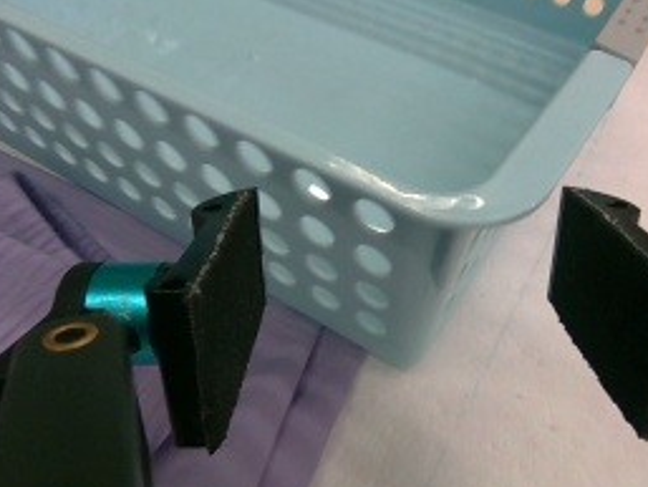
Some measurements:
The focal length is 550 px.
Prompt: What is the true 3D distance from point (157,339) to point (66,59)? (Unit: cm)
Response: ~10 centimetres

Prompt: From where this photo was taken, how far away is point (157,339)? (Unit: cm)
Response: ~8 centimetres

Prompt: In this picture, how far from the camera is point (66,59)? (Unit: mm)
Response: ~147 millimetres

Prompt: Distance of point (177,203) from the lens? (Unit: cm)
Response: ~17 centimetres

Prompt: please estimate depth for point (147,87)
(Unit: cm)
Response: ~13 centimetres

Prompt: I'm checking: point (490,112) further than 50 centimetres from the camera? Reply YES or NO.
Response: NO

